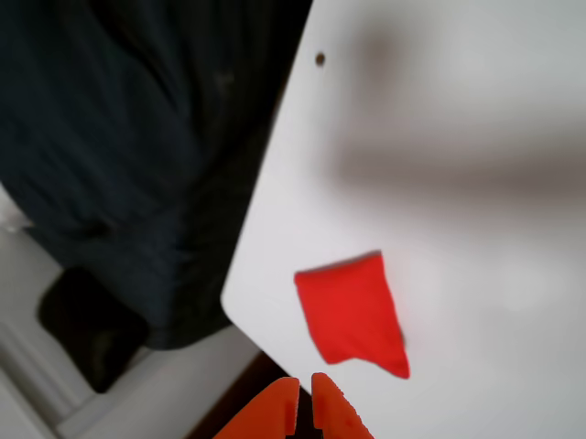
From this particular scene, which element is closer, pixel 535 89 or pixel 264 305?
pixel 535 89

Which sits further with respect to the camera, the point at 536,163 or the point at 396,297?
the point at 396,297

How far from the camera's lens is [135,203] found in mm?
475

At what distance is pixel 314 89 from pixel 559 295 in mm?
225

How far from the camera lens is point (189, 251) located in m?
0.579

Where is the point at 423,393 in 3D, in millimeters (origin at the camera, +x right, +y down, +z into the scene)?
(125, 161, 302)

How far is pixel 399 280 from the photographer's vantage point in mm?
271

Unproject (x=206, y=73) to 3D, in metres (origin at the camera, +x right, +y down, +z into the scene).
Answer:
(-0.088, -0.156, 0.331)

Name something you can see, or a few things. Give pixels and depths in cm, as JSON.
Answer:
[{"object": "white bench", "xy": [476, 273], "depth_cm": 23.5}, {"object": "bag", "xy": [352, 312], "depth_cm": 30.0}]

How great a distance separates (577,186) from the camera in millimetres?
185

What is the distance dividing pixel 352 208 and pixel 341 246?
0.129 feet

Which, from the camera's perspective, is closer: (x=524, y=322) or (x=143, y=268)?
(x=524, y=322)

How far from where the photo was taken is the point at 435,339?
0.273 meters

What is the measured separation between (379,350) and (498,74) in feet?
0.779

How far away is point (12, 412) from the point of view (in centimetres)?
75.7

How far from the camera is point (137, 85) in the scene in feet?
1.099

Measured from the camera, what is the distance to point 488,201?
0.213m

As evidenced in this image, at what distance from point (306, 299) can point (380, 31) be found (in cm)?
24.1
